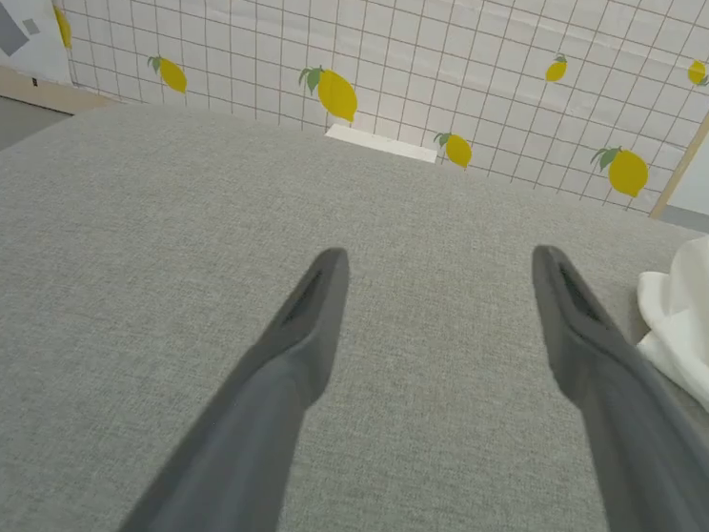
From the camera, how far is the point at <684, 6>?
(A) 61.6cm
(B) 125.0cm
A
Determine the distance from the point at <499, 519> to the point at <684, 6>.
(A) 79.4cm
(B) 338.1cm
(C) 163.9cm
A
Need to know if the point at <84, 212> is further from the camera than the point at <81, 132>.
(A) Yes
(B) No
B
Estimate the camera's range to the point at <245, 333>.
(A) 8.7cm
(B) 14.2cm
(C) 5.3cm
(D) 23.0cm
D
